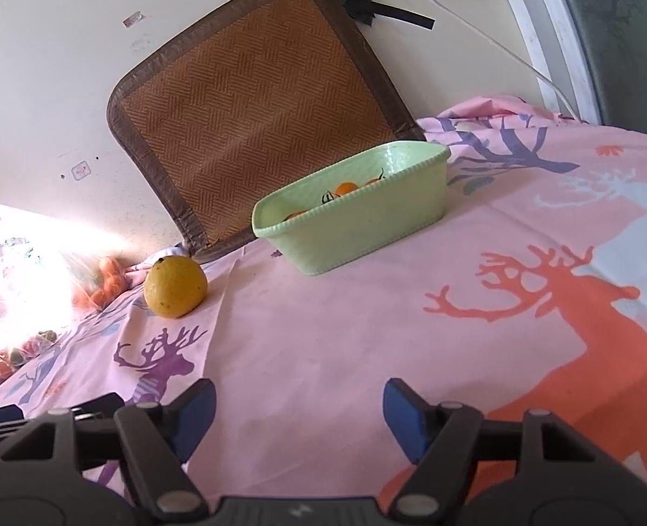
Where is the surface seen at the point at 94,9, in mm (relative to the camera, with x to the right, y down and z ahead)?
(-351, -412, 470)

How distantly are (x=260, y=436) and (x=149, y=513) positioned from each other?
0.145 metres

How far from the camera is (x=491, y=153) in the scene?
439 mm

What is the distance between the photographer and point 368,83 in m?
0.532

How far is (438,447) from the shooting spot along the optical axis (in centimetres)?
7.3

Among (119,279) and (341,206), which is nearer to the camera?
(341,206)

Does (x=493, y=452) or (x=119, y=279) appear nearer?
(x=493, y=452)

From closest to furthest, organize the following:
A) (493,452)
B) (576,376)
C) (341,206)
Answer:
(493,452), (576,376), (341,206)

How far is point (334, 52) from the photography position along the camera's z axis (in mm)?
514

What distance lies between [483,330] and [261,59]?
1.595 ft

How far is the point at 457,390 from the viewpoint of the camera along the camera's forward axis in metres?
0.166

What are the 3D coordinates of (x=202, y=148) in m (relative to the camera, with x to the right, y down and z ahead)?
(-0.177, -0.171, 0.563)

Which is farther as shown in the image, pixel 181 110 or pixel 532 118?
pixel 181 110

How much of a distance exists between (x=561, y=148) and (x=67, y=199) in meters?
0.717

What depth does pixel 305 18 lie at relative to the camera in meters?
0.494

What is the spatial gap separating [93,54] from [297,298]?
0.532 meters

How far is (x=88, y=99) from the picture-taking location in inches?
20.74

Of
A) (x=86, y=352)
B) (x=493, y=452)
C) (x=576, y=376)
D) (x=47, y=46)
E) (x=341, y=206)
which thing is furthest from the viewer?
(x=47, y=46)

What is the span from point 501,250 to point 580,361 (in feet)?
0.356

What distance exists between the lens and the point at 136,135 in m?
0.547

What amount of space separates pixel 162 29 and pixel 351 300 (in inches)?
20.14

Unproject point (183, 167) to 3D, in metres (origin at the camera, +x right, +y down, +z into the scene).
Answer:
(-0.209, -0.147, 0.572)

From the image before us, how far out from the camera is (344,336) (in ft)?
0.772
